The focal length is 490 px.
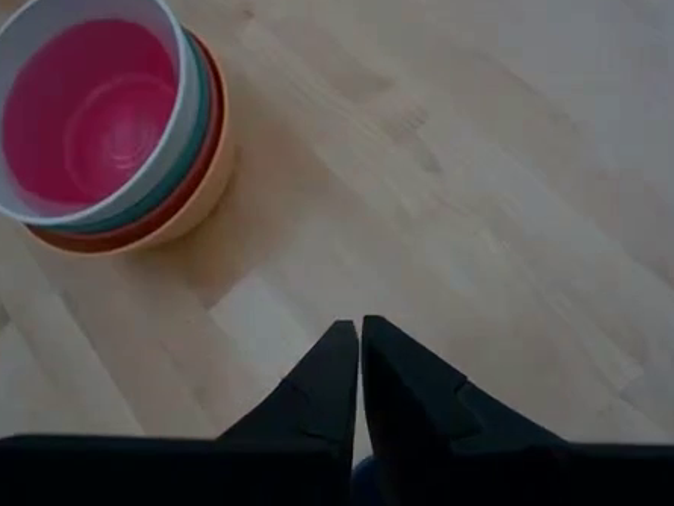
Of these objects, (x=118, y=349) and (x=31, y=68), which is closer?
(x=31, y=68)

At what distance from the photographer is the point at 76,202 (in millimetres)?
309

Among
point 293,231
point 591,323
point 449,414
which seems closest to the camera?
point 449,414

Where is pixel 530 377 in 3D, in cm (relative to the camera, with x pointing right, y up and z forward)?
(11.3, -7.3, 29.5)

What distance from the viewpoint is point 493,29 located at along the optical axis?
1.139 ft

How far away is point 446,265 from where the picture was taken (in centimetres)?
31.8

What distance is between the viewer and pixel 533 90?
33.2 cm

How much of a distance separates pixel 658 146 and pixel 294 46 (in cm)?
25.6

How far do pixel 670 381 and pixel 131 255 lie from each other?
35.7cm

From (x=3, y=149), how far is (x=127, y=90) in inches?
3.51

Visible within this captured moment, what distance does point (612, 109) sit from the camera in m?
0.320

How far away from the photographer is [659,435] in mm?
277

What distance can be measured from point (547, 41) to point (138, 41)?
271 millimetres

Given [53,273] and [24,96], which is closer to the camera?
[24,96]

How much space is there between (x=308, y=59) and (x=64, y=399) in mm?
311

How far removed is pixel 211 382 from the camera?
33.1cm

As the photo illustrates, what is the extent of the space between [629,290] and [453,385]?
27.2 cm

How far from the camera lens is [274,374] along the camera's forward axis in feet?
1.063

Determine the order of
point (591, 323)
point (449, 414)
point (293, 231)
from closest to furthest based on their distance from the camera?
point (449, 414), point (591, 323), point (293, 231)

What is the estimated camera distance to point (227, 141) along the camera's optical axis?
0.309 m

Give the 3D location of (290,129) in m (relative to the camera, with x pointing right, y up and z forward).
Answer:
(-0.035, 0.091, 0.361)

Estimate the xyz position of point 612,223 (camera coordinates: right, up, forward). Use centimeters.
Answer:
(16.6, 1.8, 30.5)
